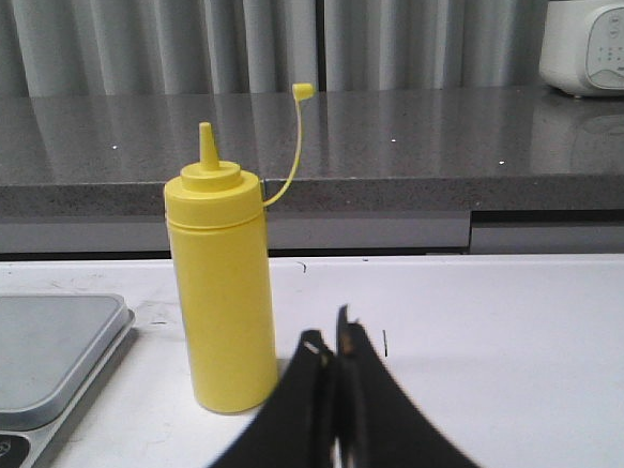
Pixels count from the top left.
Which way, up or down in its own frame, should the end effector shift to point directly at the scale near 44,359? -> Down.
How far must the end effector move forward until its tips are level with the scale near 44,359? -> Approximately 8.9in.
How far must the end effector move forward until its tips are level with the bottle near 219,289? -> Approximately 7.9in.
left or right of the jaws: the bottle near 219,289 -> Left.
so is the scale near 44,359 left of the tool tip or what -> Yep.
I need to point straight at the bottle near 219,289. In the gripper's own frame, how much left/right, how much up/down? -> 2.8in left and 3.4in down.
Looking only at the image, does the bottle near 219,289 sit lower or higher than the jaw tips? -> Higher.
